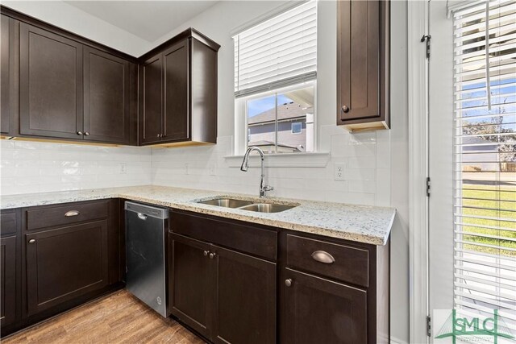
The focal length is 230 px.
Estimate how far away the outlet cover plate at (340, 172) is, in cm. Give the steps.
Edge pixels: (340, 162), (339, 180)
Actual span ~ 13.0 cm
Apparent span = sqrt((340 - 339)**2 + (180 - 162)**2) = 18 px
Depth = focal length * actual span / apparent span = 230 * 13.0 / 18 = 166.1 cm
